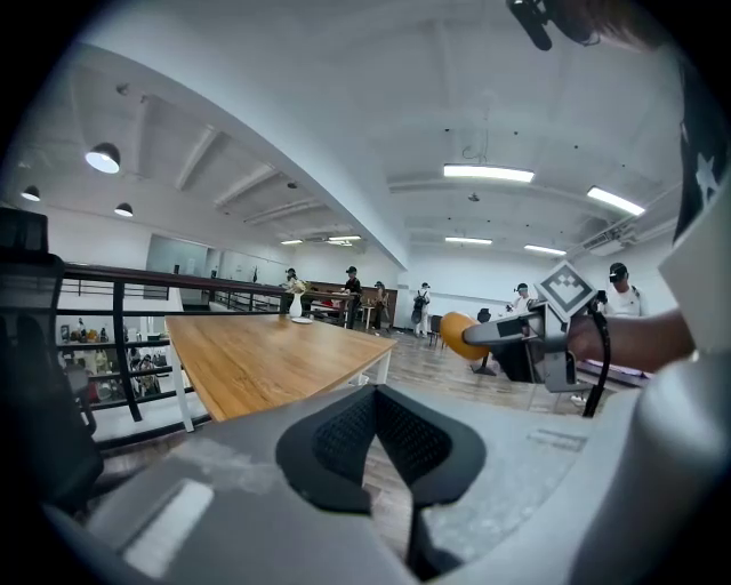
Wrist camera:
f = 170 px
I need to know which of the spot at pixel column 367, row 229 and the spot at pixel column 264, row 240 is farther from the camera.

spot at pixel column 264, row 240

Looking at this photo, is the spot at pixel column 337, row 151 farther from the camera than the spot at pixel column 488, row 194?

nope

Need the farther of the spot at pixel column 492, row 365 and the spot at pixel column 321, row 183 from the camera.

spot at pixel column 492, row 365

What's the camera's distance to the spot at pixel column 428, row 257, in feet? A rough figure will do.

17

